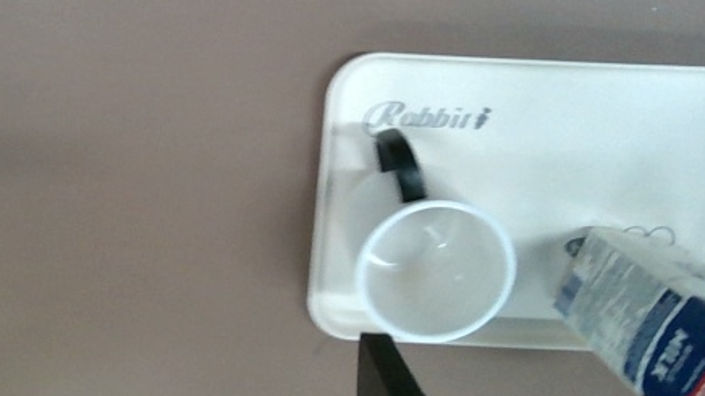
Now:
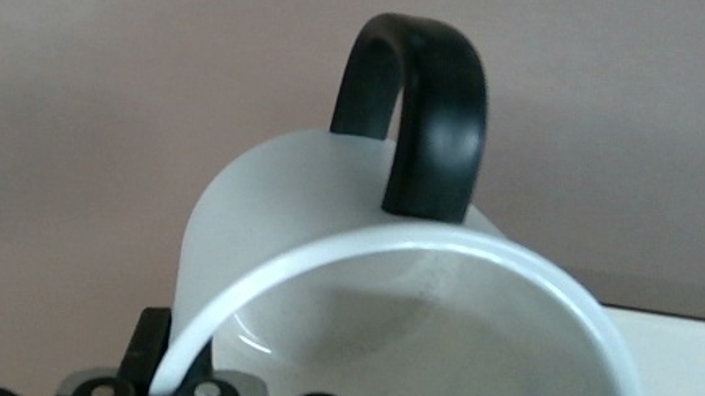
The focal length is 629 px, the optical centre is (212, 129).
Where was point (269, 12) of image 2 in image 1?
out of view
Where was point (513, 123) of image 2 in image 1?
out of view
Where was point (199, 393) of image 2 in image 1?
on the gripper
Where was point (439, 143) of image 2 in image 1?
moved
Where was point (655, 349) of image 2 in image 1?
[567, 101]
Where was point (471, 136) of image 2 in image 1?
moved
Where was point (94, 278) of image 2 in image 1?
out of view
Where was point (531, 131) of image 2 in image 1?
out of view
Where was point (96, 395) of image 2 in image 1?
on the gripper
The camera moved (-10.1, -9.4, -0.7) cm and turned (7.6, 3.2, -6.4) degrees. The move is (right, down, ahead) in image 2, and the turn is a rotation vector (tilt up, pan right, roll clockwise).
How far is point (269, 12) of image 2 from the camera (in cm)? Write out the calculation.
In image 1: out of view, so can't triangulate
Depth by eye: about 42.0 cm
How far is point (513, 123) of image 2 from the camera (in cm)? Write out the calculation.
In image 1: out of view, so can't triangulate
Depth by eye: about 43.0 cm
